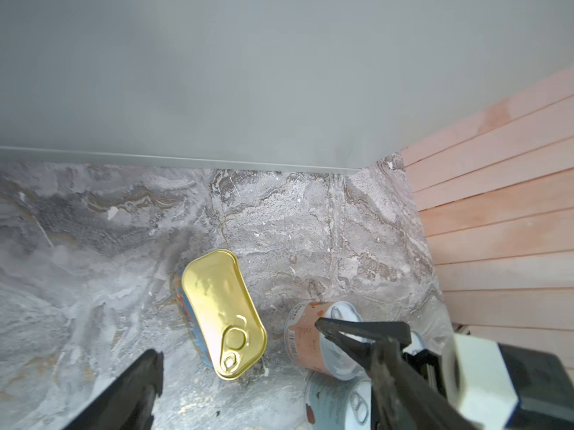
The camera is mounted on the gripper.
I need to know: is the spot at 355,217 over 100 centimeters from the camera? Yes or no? no
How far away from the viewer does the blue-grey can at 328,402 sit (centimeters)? 26.7 centimeters
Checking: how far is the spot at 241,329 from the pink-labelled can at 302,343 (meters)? 0.090 meters
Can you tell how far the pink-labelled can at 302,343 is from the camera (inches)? 10.6 inches
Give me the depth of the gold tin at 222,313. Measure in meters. 0.205 meters
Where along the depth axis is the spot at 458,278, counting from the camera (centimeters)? 63.1 centimeters
